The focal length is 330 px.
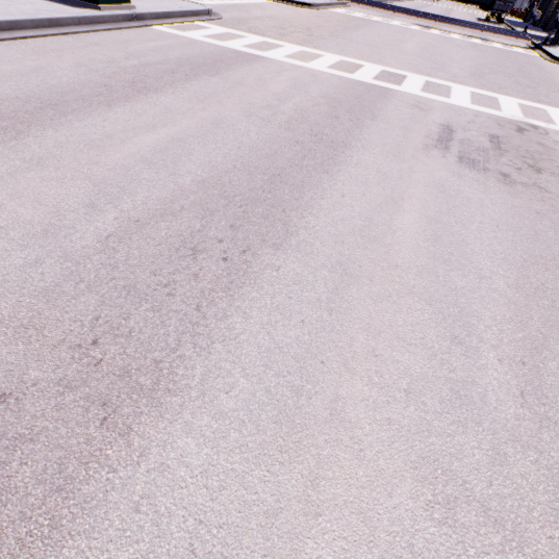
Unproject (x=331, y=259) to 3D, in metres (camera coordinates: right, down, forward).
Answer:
(0.53, -0.19, 3.36)

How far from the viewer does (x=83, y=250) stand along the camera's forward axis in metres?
3.04

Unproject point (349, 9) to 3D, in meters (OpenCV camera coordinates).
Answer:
(5.54, -21.08, 27.14)

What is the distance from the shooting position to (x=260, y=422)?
205 cm

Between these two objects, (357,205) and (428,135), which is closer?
(357,205)

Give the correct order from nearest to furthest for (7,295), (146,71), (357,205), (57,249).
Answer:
(7,295)
(57,249)
(357,205)
(146,71)

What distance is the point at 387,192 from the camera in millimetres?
4631

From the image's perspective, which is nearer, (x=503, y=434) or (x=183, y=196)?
(x=503, y=434)

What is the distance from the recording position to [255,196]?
13.5 feet

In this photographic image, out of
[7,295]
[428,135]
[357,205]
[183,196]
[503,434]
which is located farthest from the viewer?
[428,135]

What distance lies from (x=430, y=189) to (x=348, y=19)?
22.5 meters

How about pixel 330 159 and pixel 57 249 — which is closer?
pixel 57 249

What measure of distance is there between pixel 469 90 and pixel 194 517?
42.9 feet

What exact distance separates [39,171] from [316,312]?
356cm

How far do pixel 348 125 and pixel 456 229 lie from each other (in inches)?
136

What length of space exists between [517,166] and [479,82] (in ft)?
25.6

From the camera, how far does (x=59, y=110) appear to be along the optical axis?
5.27m

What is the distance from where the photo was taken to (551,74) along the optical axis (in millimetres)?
15853

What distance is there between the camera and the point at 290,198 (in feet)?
13.7

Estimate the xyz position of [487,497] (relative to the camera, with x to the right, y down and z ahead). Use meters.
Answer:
(1.23, 1.29, 1.86)

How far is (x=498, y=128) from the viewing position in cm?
774

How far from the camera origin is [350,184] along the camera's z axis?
15.3 ft

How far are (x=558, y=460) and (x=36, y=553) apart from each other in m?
2.99
